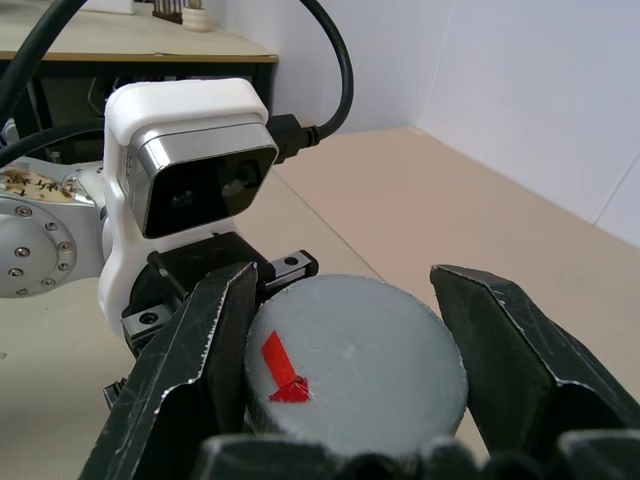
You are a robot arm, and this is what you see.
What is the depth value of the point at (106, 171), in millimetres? 125
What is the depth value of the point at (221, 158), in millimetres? 112
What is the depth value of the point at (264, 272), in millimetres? 156
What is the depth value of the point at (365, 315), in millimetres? 86
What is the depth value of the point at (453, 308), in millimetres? 91
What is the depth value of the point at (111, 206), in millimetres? 133
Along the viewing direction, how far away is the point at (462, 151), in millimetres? 809
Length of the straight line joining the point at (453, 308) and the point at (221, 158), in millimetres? 73
